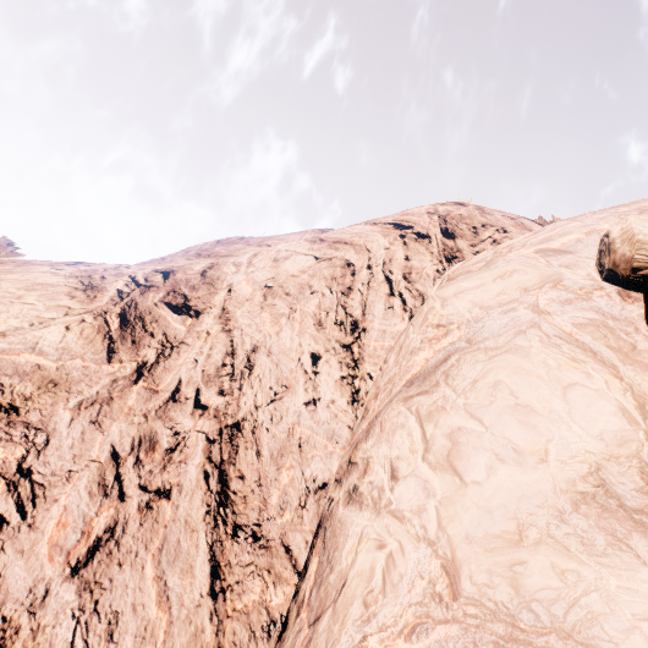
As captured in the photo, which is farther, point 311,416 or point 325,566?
point 311,416

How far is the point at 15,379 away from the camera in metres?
1.66

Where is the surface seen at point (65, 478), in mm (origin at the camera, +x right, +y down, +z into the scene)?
(-974, 583, 1471)

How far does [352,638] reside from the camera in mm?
983

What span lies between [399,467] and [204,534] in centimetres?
86

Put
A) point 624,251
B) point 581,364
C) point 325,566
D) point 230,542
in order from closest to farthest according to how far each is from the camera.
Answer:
point 325,566 < point 581,364 < point 230,542 < point 624,251

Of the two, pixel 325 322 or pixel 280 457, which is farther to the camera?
pixel 325 322

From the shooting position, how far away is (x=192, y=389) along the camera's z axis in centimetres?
221

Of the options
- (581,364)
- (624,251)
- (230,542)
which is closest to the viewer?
(581,364)

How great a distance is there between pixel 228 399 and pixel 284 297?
1120mm

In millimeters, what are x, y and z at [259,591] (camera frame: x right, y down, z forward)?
(-255, 1061, 1549)

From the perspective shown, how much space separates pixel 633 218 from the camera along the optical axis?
6.50 ft

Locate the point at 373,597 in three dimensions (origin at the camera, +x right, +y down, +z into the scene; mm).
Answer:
(135, 744, 1062)

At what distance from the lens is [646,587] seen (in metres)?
0.89

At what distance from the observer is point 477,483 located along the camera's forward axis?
3.91 feet

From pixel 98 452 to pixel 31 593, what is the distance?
54 centimetres

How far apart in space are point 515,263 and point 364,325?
1154mm

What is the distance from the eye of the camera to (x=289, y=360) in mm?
2585

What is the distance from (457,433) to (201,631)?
44.4 inches

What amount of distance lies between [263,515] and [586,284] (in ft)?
6.42

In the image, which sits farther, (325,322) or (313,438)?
(325,322)

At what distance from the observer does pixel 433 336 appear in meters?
2.04

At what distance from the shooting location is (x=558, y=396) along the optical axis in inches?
54.3
